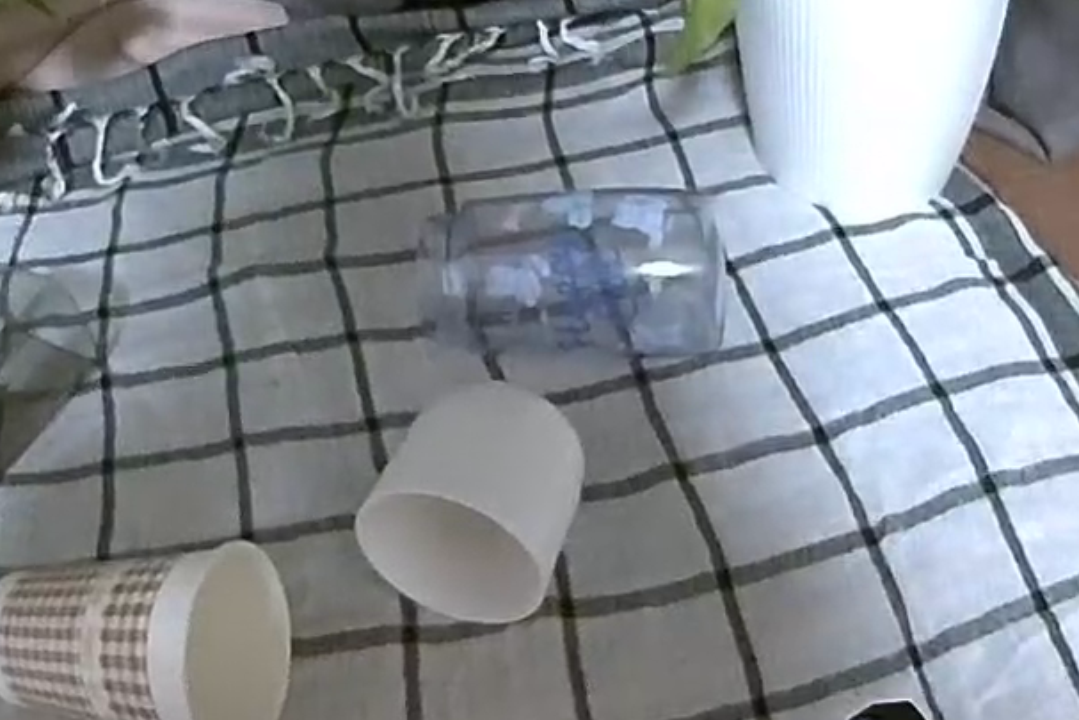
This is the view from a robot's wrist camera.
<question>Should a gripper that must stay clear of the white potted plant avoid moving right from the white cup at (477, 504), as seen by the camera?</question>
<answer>yes</answer>
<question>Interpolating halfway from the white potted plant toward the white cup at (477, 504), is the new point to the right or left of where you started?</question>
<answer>left</answer>
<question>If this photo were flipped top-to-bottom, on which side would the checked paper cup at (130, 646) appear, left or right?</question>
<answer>left</answer>
